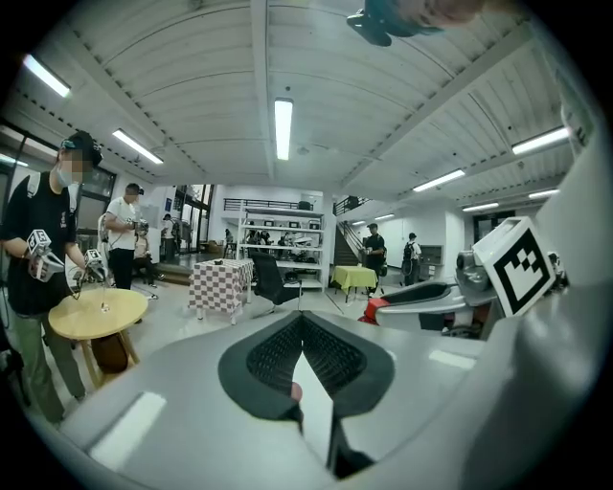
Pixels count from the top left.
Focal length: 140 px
Question: Work out whether pixel [347, 145] or pixel [171, 243] is the more distant one.
Answer: pixel [171, 243]

Question: From pixel [357, 269], how far is pixel [171, 243] (meters)? Leave out the unit.
Answer: 5.21

Question: Which of these is closer to the viewer: pixel [171, 244] or pixel [180, 204]?
Answer: pixel [171, 244]

Question: What's the camera-distance offset of pixel [170, 197] beyond pixel [357, 269] (meters)? Leave out the unit.
Answer: 0.92

